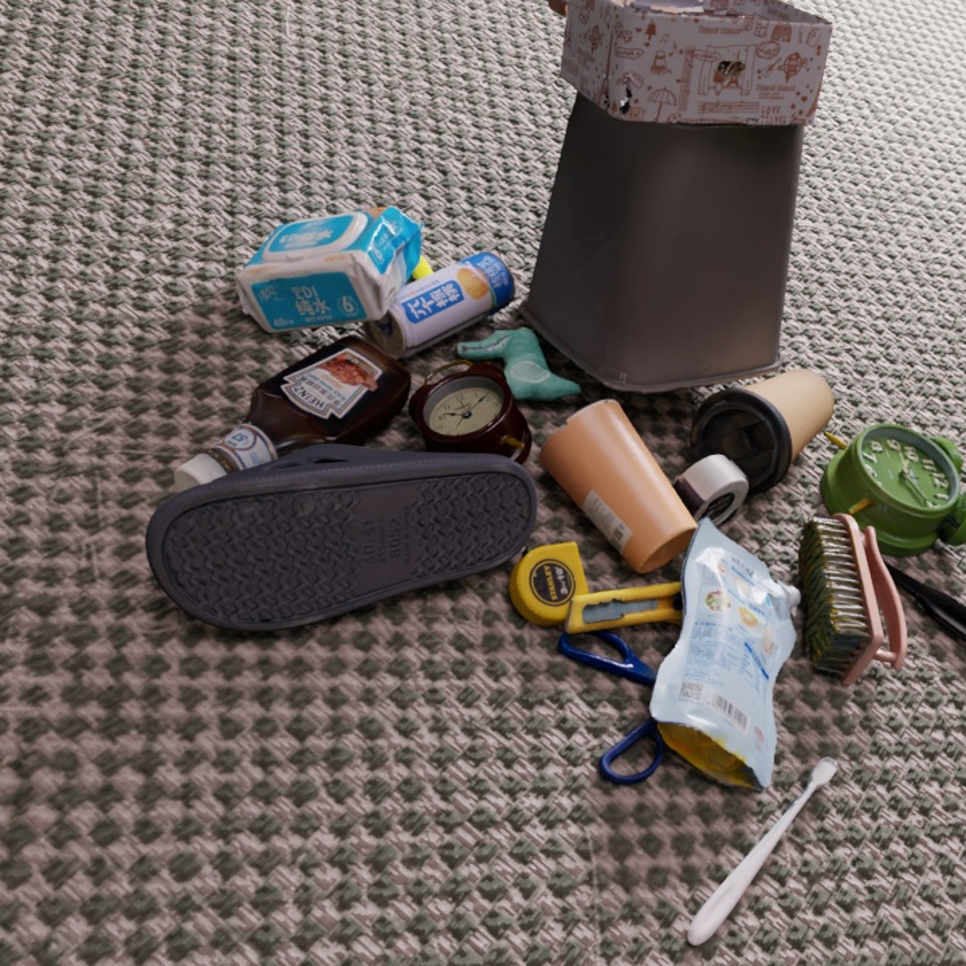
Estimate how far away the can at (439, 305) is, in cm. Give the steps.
Opposite edges: (369, 340), (508, 268)
Physical span parallel to the image plane ≈ 13.2 cm
Span in pixels = √((508 - 369)² + (340 - 268)²) = 157 px
Focal length ≈ 1230 px
Distance = focal length × physical span / span in pixels = 1230 × 13.2 / 157 = 103.4 cm
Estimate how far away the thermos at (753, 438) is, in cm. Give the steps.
Opposite edges: (831, 388), (748, 489)
Physical span parallel to the image plane ≈ 11.2 cm
Span in pixels = √((831 - 748)² + (489 - 388)²) = 131 px
Distance = focal length × physical span / span in pixels = 1230 × 11.2 / 131 = 105.2 cm
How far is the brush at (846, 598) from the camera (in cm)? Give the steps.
Opposite edges: (813, 517), (853, 682)
Physical span parallel to the image plane ≈ 13.4 cm
Span in pixels = √((853 - 813)² + (682 - 517)²) = 170 px
Distance = focal length × physical span / span in pixels = 1230 × 13.4 / 170 = 97.0 cm
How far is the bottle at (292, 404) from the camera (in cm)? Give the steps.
Opposite edges: (175, 489), (405, 368)
Physical span parallel to the image plane ≈ 19.1 cm
Span in pixels = √((405 - 175)² + (489 - 368)²) = 260 px
Distance = focal length × physical span / span in pixels = 1230 × 19.1 / 260 = 90.4 cm
